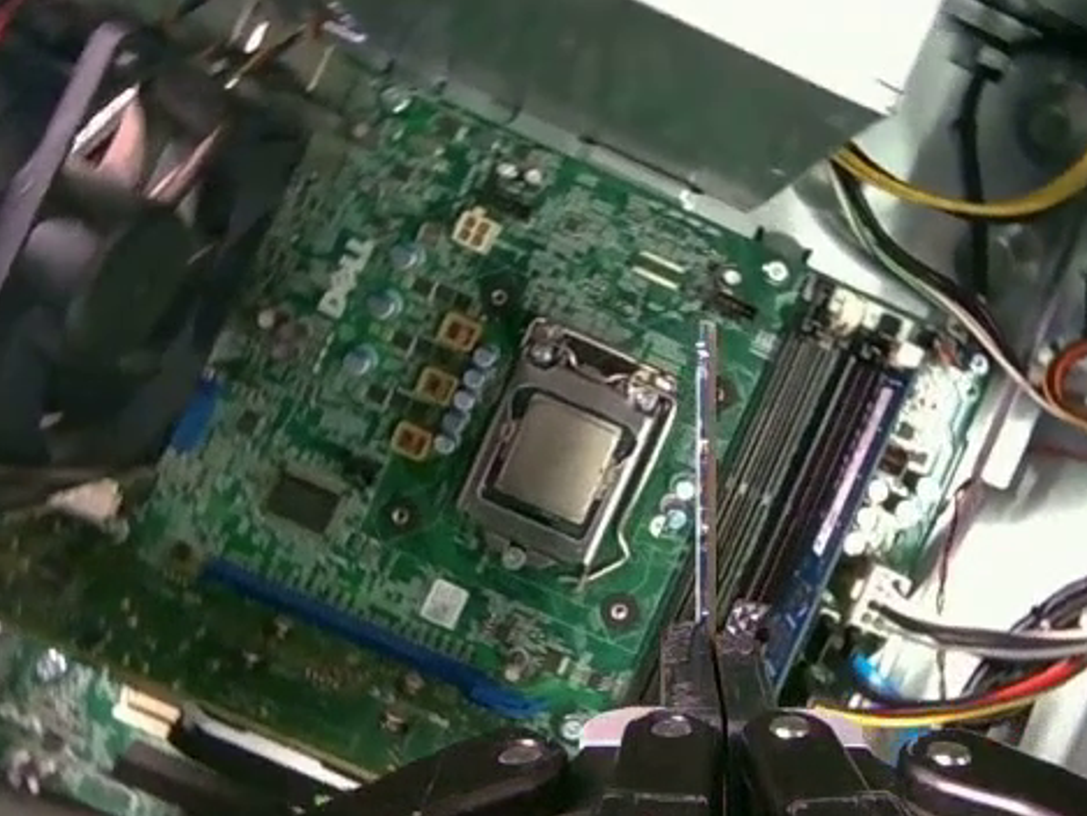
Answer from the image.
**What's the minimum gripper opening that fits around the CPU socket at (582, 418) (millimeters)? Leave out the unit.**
49

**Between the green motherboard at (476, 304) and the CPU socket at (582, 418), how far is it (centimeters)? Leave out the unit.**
4.9

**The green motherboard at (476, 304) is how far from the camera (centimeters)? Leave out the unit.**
29.1

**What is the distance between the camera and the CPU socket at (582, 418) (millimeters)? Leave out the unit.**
286

